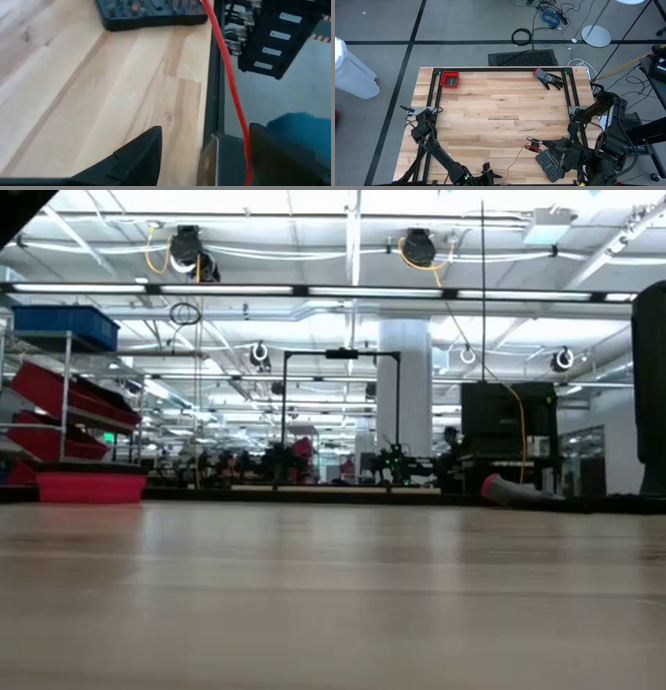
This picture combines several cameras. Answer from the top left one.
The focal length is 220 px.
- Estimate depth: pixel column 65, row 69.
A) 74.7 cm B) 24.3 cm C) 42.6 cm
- B
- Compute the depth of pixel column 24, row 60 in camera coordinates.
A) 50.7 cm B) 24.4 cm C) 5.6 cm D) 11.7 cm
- B
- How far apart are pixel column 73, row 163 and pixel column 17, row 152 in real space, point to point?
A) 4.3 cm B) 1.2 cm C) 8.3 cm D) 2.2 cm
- A
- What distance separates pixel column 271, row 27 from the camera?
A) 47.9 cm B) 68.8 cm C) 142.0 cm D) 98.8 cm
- A
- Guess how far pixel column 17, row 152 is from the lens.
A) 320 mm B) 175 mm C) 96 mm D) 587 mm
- B
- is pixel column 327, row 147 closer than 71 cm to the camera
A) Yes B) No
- A
